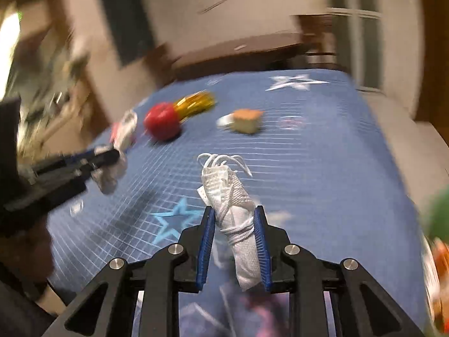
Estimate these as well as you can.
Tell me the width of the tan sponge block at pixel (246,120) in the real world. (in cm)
Roughly 4.6 centimetres.
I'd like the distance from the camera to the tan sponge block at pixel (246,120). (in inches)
Roughly 12.4 inches.
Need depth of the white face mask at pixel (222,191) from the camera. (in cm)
Roughly 13.4 centimetres.
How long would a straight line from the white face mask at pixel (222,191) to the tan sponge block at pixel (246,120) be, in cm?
Roughly 20.4 centimetres.
